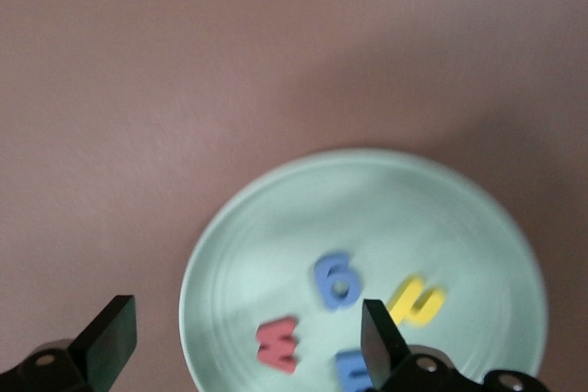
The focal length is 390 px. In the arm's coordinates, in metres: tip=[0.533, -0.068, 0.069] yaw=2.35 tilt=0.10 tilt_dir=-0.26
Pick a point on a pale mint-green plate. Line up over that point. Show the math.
Pale mint-green plate: pixel (430, 198)
Spot straight below the gripper: (267, 258)
Error right in the picture ≈ 0.094 m
Error up in the picture ≈ 0.038 m
Picture right, in the arm's axes = (cos(yaw), sin(yaw)) = (cos(2.35), sin(2.35)) = (-0.703, 0.711)
Picture up, in the arm's axes = (-sin(yaw), cos(yaw)) = (-0.711, -0.703)
Move = error right · picture right + error up · picture up = 0.094 · (-0.703, 0.711) + 0.038 · (-0.711, -0.703) = (-0.093, 0.040) m
Goal = tip + move = (0.533, -0.068) + (-0.093, 0.040) = (0.440, -0.028) m
Distance to move = √((-0.093)² + 0.040²) = 0.101 m
Lined up to begin with (within 0.02 m)? 0.101 ≥ 0.02, so no
